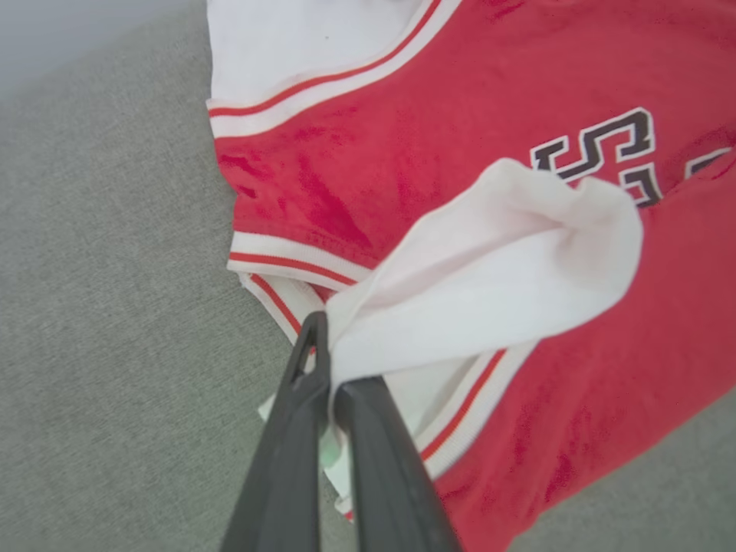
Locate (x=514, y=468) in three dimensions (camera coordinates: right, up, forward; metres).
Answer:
(0.064, -0.083, 0.169)

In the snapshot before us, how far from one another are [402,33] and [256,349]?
0.600ft

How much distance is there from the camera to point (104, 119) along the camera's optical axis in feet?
0.645

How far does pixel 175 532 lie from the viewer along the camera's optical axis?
160mm

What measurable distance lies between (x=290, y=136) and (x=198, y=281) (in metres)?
0.087

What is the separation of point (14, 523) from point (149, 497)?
69 millimetres

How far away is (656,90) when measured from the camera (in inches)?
8.08

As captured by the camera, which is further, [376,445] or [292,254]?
[292,254]

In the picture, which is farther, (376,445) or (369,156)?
(369,156)

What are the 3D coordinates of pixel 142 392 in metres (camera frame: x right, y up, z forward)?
(-0.105, -0.055, 0.170)

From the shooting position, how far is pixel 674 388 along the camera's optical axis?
0.180 meters

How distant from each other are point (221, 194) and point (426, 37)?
13.8cm

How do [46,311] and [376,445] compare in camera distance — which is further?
[46,311]

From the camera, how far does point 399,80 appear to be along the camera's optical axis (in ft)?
0.640

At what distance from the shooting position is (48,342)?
173 mm

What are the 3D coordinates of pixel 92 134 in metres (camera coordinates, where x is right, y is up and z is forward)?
(-0.155, 0.080, 0.195)

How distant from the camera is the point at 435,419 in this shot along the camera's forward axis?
16.1 cm

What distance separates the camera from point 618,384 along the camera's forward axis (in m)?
0.178

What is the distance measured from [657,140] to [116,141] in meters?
0.290

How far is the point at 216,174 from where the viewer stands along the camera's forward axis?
0.189m

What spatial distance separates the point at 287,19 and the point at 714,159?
235 mm
